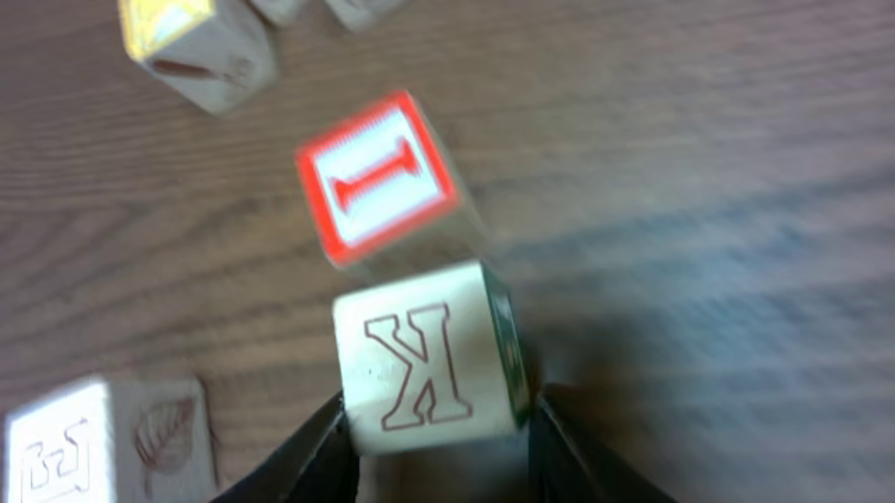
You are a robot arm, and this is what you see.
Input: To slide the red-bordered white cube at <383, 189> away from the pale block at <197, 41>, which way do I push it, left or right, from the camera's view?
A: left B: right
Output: B
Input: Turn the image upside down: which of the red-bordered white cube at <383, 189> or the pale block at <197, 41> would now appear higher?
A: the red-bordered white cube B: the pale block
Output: A
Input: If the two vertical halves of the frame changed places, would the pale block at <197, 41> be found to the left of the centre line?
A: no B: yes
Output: A
